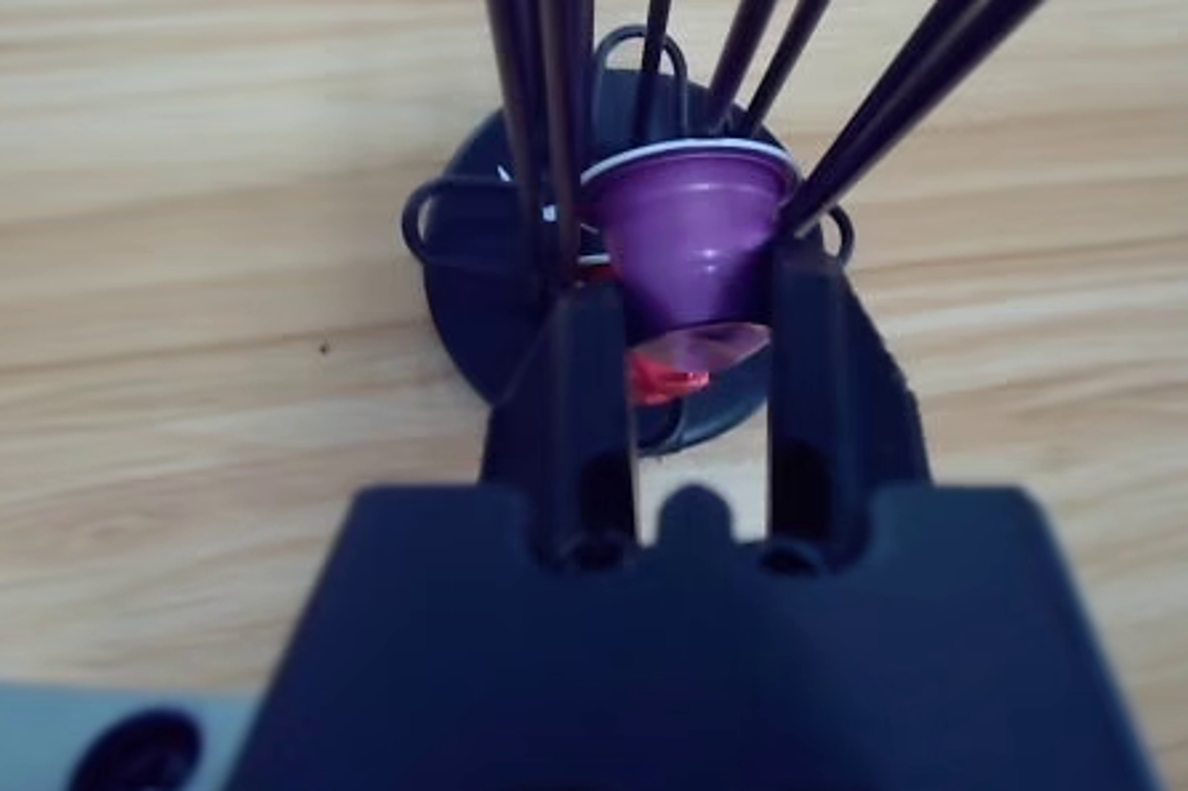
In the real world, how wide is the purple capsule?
That'd be about 2.7 centimetres.

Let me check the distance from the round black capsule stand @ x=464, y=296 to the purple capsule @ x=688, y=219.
11.2 centimetres

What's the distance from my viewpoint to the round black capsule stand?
It's about 21.5 centimetres away.

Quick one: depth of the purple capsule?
12.1 centimetres, roughly.

